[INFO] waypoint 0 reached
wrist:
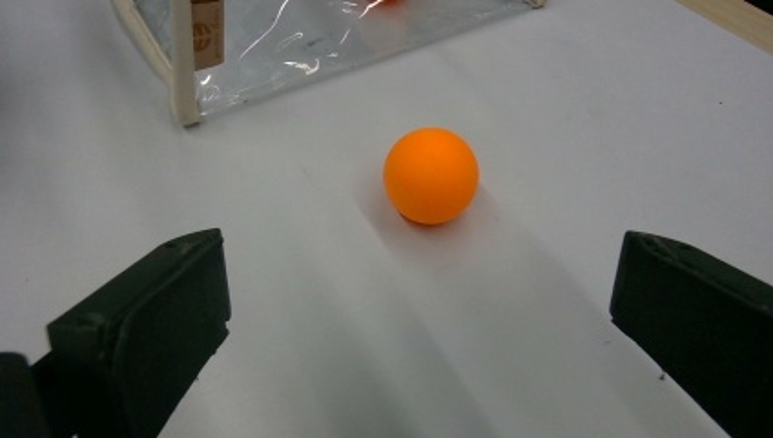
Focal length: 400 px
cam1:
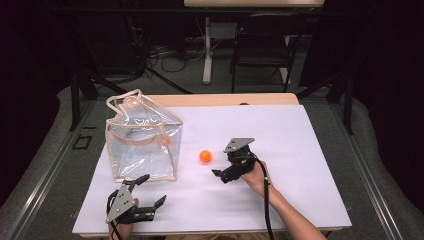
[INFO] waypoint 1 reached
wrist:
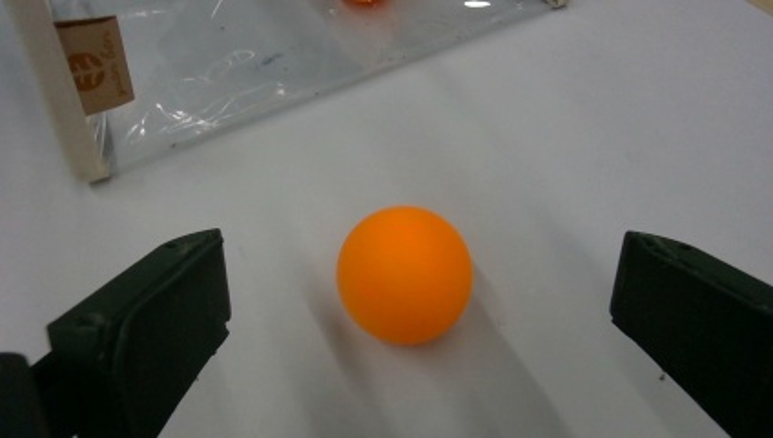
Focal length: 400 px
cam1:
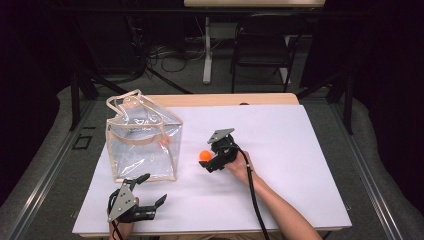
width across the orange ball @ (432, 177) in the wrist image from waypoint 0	3.8 cm
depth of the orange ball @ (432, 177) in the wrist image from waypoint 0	15.3 cm
